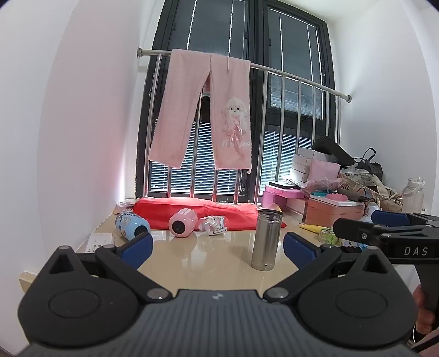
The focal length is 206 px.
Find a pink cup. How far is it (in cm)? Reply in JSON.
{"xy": [181, 223], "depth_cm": 64.8}
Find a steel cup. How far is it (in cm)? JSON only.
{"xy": [266, 239], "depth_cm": 48.2}
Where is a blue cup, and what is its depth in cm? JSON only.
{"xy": [132, 224], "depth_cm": 55.3}
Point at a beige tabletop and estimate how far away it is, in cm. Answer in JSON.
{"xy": [208, 255], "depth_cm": 55.6}
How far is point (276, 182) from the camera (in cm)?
122.4
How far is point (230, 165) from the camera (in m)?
1.088
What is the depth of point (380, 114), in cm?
102.8
